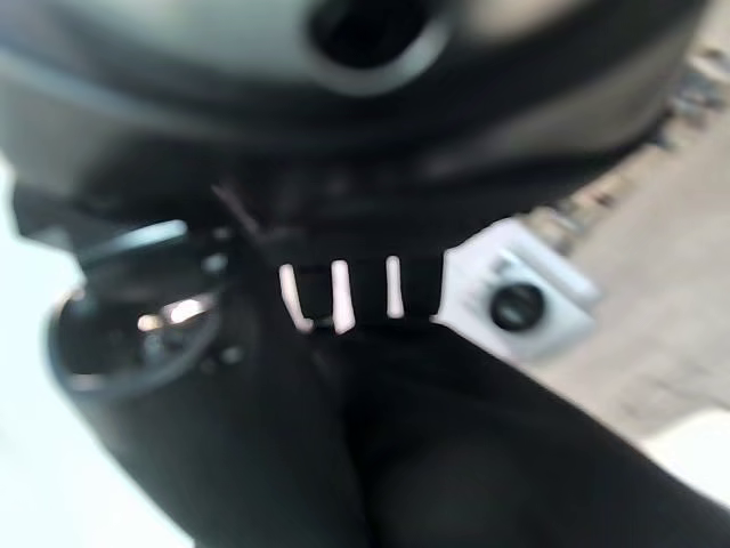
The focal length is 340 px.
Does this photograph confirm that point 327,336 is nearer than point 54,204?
No

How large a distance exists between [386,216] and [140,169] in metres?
0.038

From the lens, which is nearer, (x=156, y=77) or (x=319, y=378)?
(x=156, y=77)

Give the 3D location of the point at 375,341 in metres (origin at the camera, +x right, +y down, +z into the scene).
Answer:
(0.004, 0.018, 0.109)

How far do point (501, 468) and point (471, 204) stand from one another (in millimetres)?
52

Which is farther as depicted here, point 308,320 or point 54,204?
point 308,320

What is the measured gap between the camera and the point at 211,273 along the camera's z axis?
5.5cm

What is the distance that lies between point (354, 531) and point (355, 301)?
6.8cm

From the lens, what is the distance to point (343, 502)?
6.7cm

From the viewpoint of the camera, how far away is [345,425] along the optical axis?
81mm

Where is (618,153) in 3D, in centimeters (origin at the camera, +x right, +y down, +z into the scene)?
(4.5, -2.4, 6.1)

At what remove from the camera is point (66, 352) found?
0.158ft

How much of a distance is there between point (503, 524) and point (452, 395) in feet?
0.097

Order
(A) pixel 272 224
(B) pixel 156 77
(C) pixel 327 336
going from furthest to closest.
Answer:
(C) pixel 327 336, (A) pixel 272 224, (B) pixel 156 77

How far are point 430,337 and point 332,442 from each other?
1.96 inches

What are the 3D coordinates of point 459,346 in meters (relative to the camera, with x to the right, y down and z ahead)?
(0.029, 0.018, 0.104)

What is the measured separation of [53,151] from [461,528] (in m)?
0.086

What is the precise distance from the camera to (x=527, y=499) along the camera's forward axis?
6.4 centimetres

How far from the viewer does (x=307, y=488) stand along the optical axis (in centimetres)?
6.2

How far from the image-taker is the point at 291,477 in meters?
0.060

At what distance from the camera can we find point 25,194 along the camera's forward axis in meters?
0.049

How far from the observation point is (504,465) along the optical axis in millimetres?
69

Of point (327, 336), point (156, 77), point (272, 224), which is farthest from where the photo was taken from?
point (327, 336)
